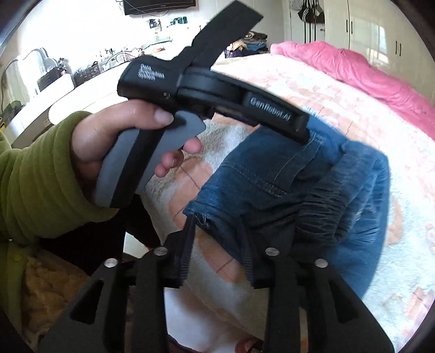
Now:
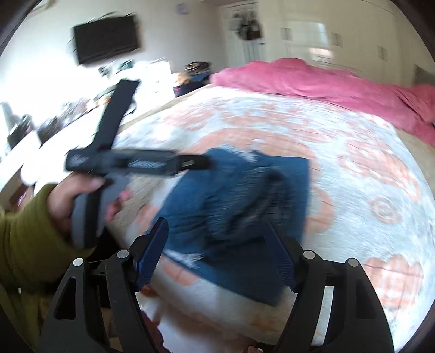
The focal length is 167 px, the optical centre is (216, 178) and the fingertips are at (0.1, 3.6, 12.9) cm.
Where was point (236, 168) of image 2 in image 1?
[327, 141]
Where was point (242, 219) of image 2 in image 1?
[348, 215]
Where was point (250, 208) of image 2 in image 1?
[355, 201]
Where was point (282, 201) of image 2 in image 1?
[376, 198]
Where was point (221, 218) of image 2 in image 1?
[328, 211]
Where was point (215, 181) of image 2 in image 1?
[306, 151]
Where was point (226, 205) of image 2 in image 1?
[331, 192]
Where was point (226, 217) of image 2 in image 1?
[335, 210]
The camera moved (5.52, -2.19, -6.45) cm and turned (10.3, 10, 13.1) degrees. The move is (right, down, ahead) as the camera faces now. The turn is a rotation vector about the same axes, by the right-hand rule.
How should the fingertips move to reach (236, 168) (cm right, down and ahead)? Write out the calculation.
In image 1: (327, 141)
Lens distortion: too large to triangulate
Depth by eye ≈ 22.6 cm
Right of the camera = (x - centre x) · depth / focal length = (236 - 216) · 22.6 / 167 = 2.7 cm
Down from the camera = (y - centre y) · depth / focal length = (168 - 178) · 22.6 / 167 = -1.4 cm
Offset = (right, down, depth) - fingertips = (2.7, -1.4, 22.6) - (0.1, 3.6, 12.9) = (2.6, -5.0, 9.7) cm
Would closing now pinch that exact spot? no
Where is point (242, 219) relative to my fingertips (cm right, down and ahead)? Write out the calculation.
In image 1: (348, 215)
Lens distortion: too large to triangulate
Depth by eye ≈ 16.4 cm
Right of the camera = (x - centre x) · depth / focal length = (242 - 216) · 16.4 / 167 = 2.6 cm
Down from the camera = (y - centre y) · depth / focal length = (219 - 178) · 16.4 / 167 = 4.0 cm
Offset = (right, down, depth) - fingertips = (2.6, 4.0, 16.4) - (0.1, 3.6, 12.9) = (2.5, 0.4, 3.5) cm
Would closing now pinch that exact spot? no
